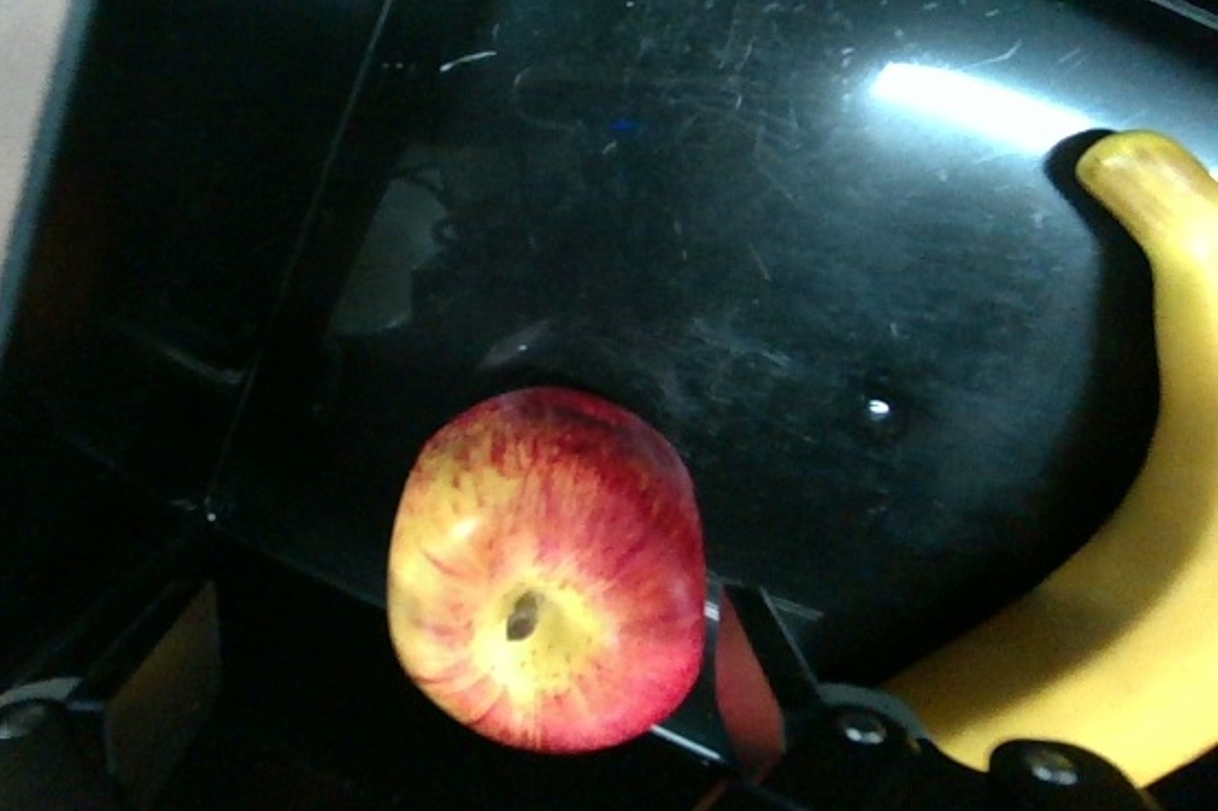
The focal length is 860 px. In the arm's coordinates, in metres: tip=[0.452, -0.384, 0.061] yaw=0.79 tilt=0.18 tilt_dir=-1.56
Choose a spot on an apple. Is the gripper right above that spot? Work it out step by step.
Apple: at (548, 570)
Going straight down, the gripper lands at: (467, 637)
Offset right in the image ≈ 0.016 m
Offset up in the image ≈ 0.015 m
Image right, in the arm's axes = (cos(yaw), sin(yaw)) = (cos(0.79), sin(0.79)) = (0.704, 0.710)
Image up, in the arm's axes = (-sin(yaw), cos(yaw)) = (-0.710, 0.704)
Move = offset right · image right + offset up · image up = 0.016 · (0.704, 0.710) + 0.015 · (-0.710, 0.704) = (0.001, 0.022) m
New position = tip + move = (0.452, -0.384) + (0.001, 0.022) = (0.453, -0.362) m
Distance to move = √(0.001² + 0.022²) = 0.022 m
Lined up (within 0.02 m)? 0.022 ≥ 0.02, so no
